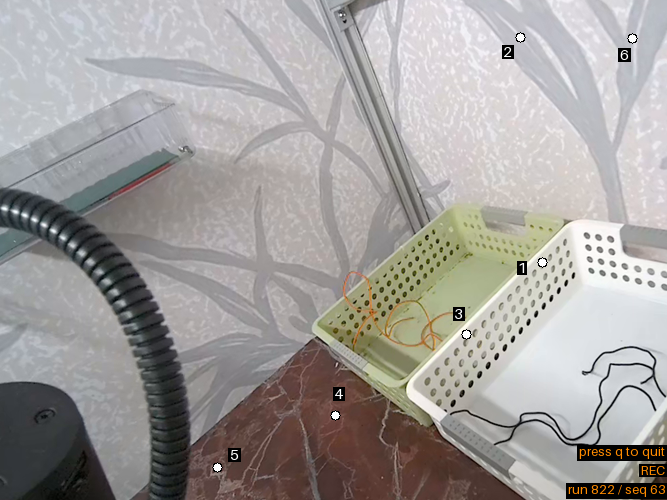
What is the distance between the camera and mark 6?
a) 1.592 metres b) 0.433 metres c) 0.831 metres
b
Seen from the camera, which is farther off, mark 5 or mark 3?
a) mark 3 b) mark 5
b
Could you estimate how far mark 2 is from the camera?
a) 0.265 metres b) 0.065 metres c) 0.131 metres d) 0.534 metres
d
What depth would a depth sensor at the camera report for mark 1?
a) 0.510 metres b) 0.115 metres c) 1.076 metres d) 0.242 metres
a
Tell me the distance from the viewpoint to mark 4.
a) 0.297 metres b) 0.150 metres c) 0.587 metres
c
